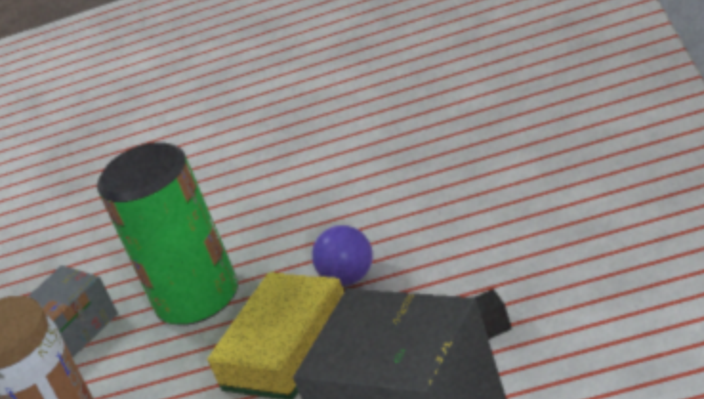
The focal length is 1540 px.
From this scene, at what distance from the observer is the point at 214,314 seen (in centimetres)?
109.9

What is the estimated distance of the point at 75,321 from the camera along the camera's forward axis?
1106 millimetres

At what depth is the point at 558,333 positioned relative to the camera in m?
0.988

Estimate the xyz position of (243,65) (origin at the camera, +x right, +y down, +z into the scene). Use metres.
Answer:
(-0.098, -0.120, 1.391)

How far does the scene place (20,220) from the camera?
1289 millimetres

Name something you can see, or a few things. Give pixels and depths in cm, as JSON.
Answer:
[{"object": "sponge", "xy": [273, 335], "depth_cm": 101.6}]

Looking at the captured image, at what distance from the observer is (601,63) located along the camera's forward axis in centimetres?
122.4

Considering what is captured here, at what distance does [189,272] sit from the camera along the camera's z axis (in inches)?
42.28

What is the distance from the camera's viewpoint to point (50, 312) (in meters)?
1.098

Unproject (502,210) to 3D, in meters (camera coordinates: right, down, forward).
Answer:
(0.107, 0.008, 1.108)

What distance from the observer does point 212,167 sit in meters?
1.268
